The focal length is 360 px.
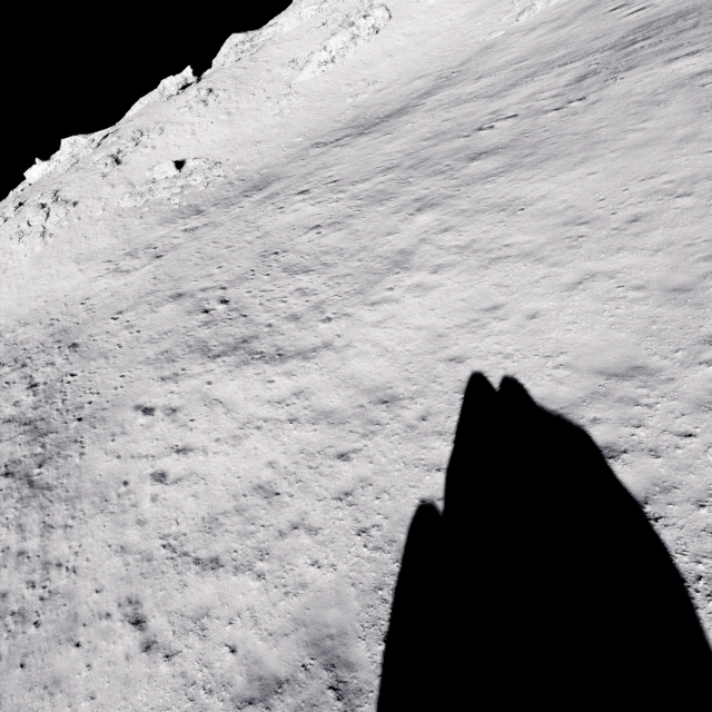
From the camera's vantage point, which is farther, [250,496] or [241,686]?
[250,496]

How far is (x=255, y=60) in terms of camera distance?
4481 cm

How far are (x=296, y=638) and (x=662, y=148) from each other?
56.2 feet

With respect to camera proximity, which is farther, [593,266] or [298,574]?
[593,266]

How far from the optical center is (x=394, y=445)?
9242 millimetres

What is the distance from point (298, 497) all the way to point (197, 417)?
5.56 metres

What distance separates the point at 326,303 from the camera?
14.3m

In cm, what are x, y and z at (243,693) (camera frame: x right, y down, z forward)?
(-215, 642, 677)

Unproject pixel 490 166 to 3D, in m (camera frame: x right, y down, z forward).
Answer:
(5.87, -8.30, 15.58)

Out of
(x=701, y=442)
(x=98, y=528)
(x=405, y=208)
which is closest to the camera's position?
(x=701, y=442)

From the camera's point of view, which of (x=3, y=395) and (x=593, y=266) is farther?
(x=3, y=395)

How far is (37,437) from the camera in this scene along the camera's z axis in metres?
14.9

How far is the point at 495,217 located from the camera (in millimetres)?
13195

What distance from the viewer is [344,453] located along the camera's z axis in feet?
31.6

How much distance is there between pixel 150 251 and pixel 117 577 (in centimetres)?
2376

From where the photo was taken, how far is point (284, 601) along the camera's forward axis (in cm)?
766

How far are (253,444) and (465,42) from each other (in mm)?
39327

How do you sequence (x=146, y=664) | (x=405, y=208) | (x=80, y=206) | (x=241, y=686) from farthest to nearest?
1. (x=80, y=206)
2. (x=405, y=208)
3. (x=146, y=664)
4. (x=241, y=686)

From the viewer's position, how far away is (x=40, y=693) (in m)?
8.06

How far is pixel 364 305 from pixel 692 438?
31.5ft

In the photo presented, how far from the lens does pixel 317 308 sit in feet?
46.9

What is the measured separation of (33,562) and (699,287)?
19337 millimetres

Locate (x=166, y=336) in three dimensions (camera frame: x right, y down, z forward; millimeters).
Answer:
(-9000, -924, 16891)
